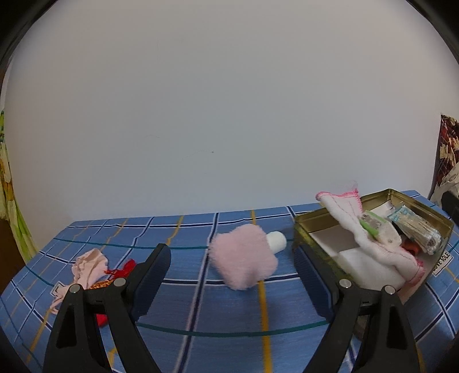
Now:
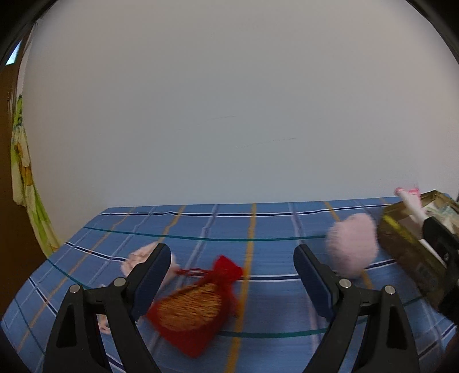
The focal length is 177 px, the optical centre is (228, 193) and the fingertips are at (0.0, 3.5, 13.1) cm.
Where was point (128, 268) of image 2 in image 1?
[76, 269]
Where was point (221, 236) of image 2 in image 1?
[146, 244]
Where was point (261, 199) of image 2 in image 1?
[194, 210]
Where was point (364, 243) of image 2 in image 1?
[247, 255]
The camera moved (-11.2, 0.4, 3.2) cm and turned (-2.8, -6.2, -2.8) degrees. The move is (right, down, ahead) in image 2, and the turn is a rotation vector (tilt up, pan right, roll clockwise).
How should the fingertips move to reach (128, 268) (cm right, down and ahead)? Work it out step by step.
In image 1: (76, 269)
Lens distortion: too large to triangulate
Depth by eye ≈ 19.2 cm
Right of the camera ≈ -13.4 cm
Down from the camera ≈ 10.1 cm
Offset = (right, down, depth) - fingertips = (-13.4, 10.1, 19.2) - (0.0, 3.5, 13.1) = (-13.4, 6.6, 6.1) cm
Is that point where the fingertips would close? no
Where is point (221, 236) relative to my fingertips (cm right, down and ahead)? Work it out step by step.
In image 1: (146, 244)
Lens distortion: too large to triangulate
Depth by eye ≈ 27.7 cm
Right of the camera ≈ -1.2 cm
Down from the camera ≈ 6.9 cm
Offset = (right, down, depth) - fingertips = (-1.2, 6.9, 27.7) - (0.0, 3.5, 13.1) = (-1.2, 3.4, 14.6) cm
Is that point where the fingertips would close? no
